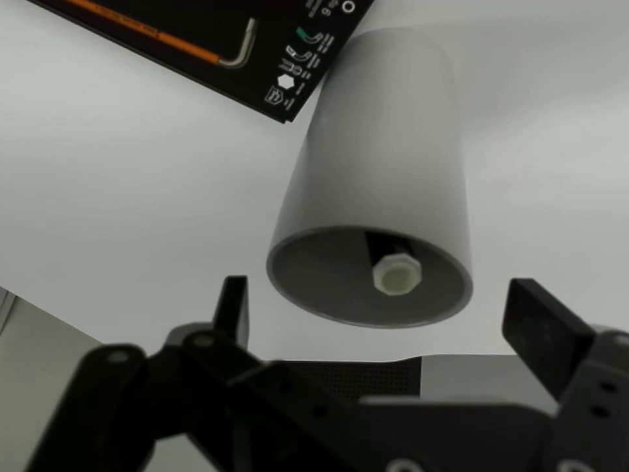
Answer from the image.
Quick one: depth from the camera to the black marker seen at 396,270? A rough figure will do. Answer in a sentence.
The depth is 162 millimetres.
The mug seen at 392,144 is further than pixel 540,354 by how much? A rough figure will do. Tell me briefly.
Estimated 48 millimetres.
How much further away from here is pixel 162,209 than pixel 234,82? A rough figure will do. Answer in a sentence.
Pixel 162,209 is 168 millimetres farther back.
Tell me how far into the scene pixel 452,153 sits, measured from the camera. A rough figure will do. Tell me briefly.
About 202 millimetres from the camera.
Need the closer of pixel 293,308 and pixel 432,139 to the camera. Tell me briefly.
Pixel 432,139.
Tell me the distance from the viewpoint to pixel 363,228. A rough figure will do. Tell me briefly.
169 millimetres, roughly.
